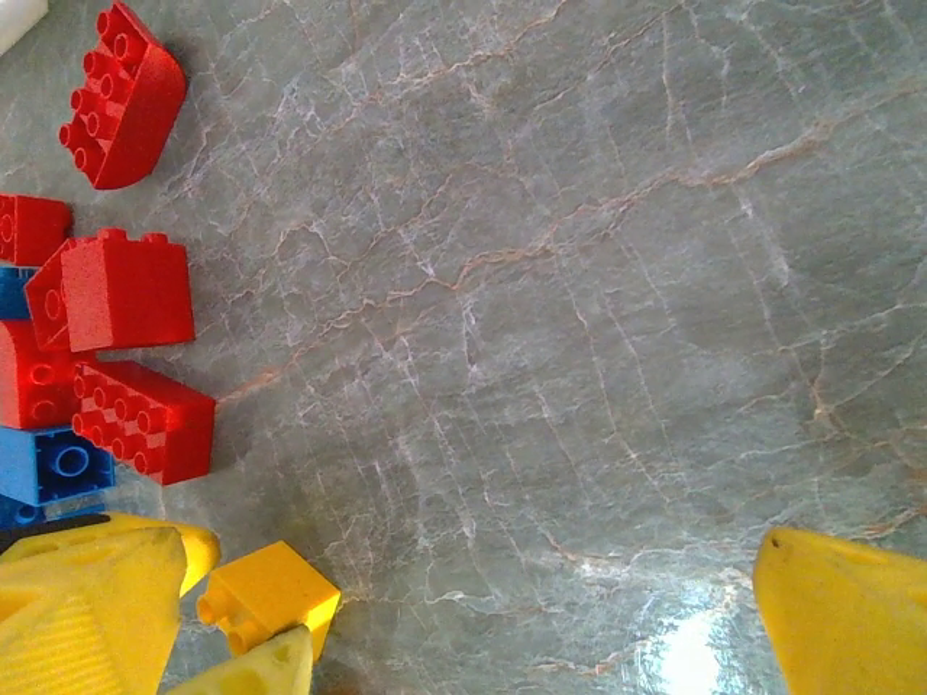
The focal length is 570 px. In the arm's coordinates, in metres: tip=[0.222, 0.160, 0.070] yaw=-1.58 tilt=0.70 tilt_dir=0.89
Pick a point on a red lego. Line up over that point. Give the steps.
Red lego: pixel (34, 223)
Spot straight below the gripper: (596, 476)
Gap right in the picture ≈ -0.259 m
Gap up in the picture ≈ 0.084 m
Picture right, in the arm's axes = (cos(yaw), sin(yaw)) = (cos(-1.58), sin(-1.58)) = (-0.009, -1.000)
Picture up, in the arm's axes = (-sin(yaw), cos(yaw)) = (1.000, -0.009)
Move = gap right × picture right + gap up × picture up = -0.259 × (-0.009, -1.000) + 0.084 × (1.000, -0.009) = (0.086, 0.258) m
Target = tip + move = (0.222, 0.160) + (0.086, 0.258) = (0.308, 0.418) m
Distance to move = √(0.086² + 0.258²) = 0.272 m
Already lined up (within 0.02 m)? 0.272 ≥ 0.02, so no
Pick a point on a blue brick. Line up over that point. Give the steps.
Blue brick: pixel (49, 466)
Spot straight below the gripper: (596, 476)
Gap right in the picture ≈ -0.236 m
Gap up in the picture ≈ -0.024 m
Picture right, in the arm's axes = (cos(yaw), sin(yaw)) = (cos(-1.58), sin(-1.58)) = (-0.009, -1.000)
Picture up, in the arm's axes = (-sin(yaw), cos(yaw)) = (1.000, -0.009)
Move = gap right × picture right + gap up × picture up = -0.236 × (-0.009, -1.000) + (-0.024) × (1.000, -0.009) = (-0.022, 0.236) m
Target = tip + move = (0.222, 0.160) + (-0.022, 0.236) = (0.200, 0.396) m
Distance to move = √((-0.022)² + 0.236²) = 0.237 m
Already lined up (within 0.02 m)? 0.237 ≥ 0.02, so no
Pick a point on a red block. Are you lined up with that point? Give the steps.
Red block: pixel (126, 107)
Spot straight below the gripper: (596, 476)
Gap right in the picture ≈ -0.172 m
Gap up in the picture ≈ 0.117 m
Picture right, in the arm's axes = (cos(yaw), sin(yaw)) = (cos(-1.58), sin(-1.58)) = (-0.009, -1.000)
Picture up, in the arm's axes = (-sin(yaw), cos(yaw)) = (1.000, -0.009)
Move = gap right × picture right + gap up × picture up = -0.172 × (-0.009, -1.000) + 0.117 × (1.000, -0.009) = (0.119, 0.171) m
Target = tip + move = (0.222, 0.160) + (0.119, 0.171) = (0.341, 0.331) m
Distance to move = √(0.119² + 0.171²) = 0.208 m
Lined up (within 0.02 m)? 0.208 ≥ 0.02, so no
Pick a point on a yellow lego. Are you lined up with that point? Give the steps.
Yellow lego: pixel (268, 592)
Spot straight below the gripper: (596, 476)
Gap right in the picture ≈ -0.101 m
Gap up in the picture ≈ -0.048 m
Picture right, in the arm's axes = (cos(yaw), sin(yaw)) = (cos(-1.58), sin(-1.58)) = (-0.009, -1.000)
Picture up, in the arm's axes = (-sin(yaw), cos(yaw)) = (1.000, -0.009)
Move = gap right × picture right + gap up × picture up = -0.101 × (-0.009, -1.000) + (-0.048) × (1.000, -0.009) = (-0.047, 0.101) m
Target = tip + move = (0.222, 0.160) + (-0.047, 0.101) = (0.175, 0.261) m
Distance to move = √((-0.047)² + 0.101²) = 0.111 m
Lined up (within 0.02 m)? 0.111 ≥ 0.02, so no
